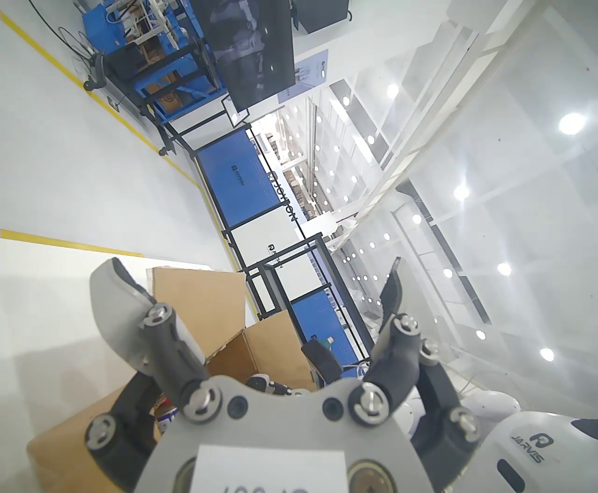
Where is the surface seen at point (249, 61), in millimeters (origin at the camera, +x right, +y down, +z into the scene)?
(-397, -2069, 2355)

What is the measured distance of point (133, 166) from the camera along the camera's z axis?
6.221 ft

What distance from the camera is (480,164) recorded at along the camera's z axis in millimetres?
4424

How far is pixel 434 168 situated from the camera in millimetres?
5222

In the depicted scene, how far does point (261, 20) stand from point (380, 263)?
21.883ft

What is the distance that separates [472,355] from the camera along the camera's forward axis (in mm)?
5781

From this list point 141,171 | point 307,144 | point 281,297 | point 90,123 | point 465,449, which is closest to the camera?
point 465,449

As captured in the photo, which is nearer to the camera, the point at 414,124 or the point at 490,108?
the point at 490,108

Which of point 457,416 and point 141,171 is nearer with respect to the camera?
point 457,416

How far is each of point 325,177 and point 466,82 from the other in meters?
4.024

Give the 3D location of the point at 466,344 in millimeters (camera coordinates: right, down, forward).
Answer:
(4930, 2553, 5836)

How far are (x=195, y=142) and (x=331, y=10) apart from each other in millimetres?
2744

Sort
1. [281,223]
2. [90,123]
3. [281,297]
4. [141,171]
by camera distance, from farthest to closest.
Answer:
[281,223] > [141,171] > [90,123] > [281,297]

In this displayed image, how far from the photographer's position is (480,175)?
4.468m

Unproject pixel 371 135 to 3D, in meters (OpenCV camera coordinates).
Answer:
(2.242, -3.015, 5.767)

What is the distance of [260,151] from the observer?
3.706 meters

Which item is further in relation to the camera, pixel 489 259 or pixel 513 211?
pixel 489 259

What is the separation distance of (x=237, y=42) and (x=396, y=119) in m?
4.302

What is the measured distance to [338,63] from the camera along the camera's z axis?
349.9cm

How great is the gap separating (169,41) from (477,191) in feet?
19.598

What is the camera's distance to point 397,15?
9.739 feet

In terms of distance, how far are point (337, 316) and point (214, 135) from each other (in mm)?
3518

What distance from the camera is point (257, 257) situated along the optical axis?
335.6 cm
